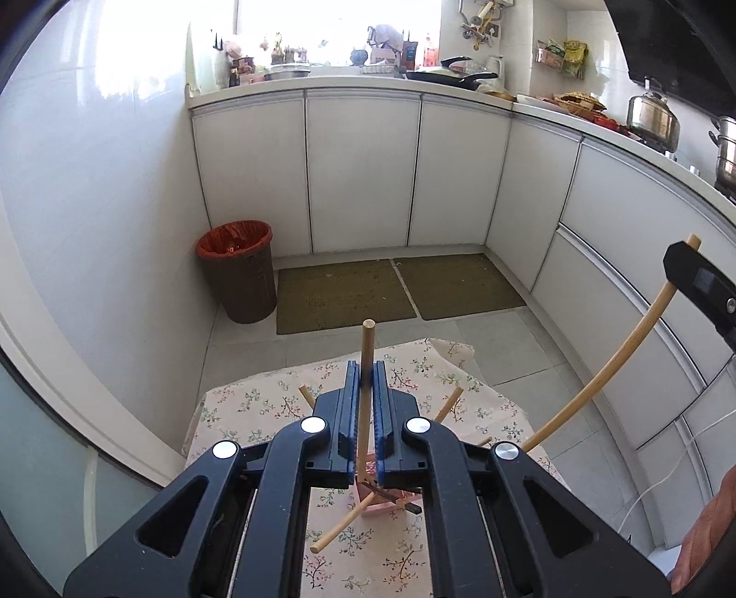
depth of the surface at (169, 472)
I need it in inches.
The depth is 12.3in.

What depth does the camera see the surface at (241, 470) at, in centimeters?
Depth: 6.2cm.

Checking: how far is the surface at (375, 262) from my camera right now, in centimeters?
I'd say 125.3cm.

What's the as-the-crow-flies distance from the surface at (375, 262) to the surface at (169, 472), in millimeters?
About 1101mm, straight-line.

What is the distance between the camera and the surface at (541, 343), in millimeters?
Roughly 916mm.

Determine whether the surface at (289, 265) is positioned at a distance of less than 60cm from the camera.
No.

